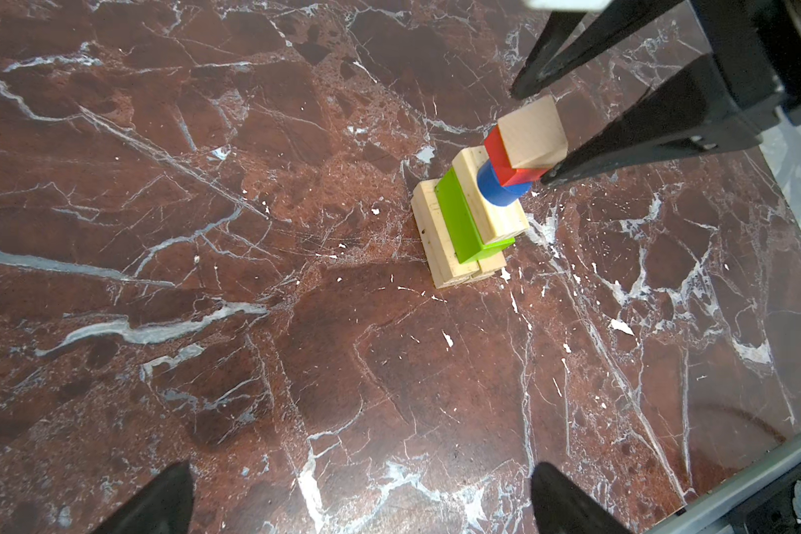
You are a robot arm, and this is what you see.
**As viewed from the wrist camera, by how much is the red block at x=511, y=176 above or below the gripper's line? Measure in centimetres. Answer in a sentence.**
To line the gripper up with the red block at x=511, y=176 in its own frame, it must move 5.8 cm up.

**As viewed from the wrist camera, by how much is the pale block at x=501, y=221 above or below the gripper's line? Measure in centimetres. Answer in a sentence.**
To line the gripper up with the pale block at x=501, y=221 in its own frame, it must move 3.0 cm up.

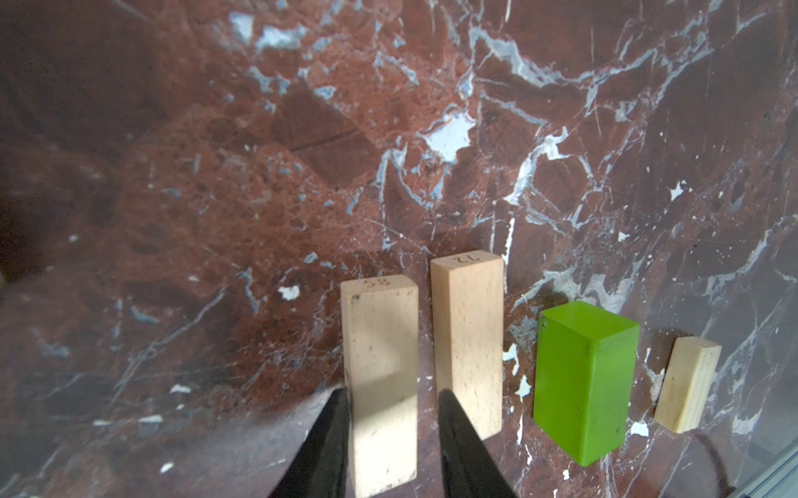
**As viewed from the wrist camera, by how much is the lime-green bar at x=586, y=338 above or below the gripper's line? Measure in centimetres. Answer in a sentence.**
To line the gripper up with the lime-green bar in its own frame, it must move 0.3 cm up.

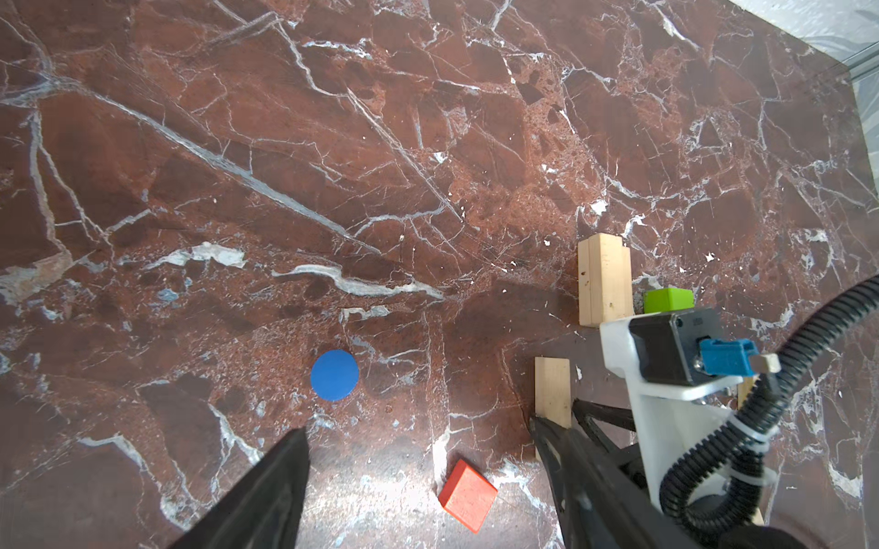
**As viewed from the wrist camera, by how much is the red block above or below the gripper's line? Measure in centimetres. Answer in a sentence.**
To line the gripper up with the red block in its own frame, it must move 13.9 cm down.

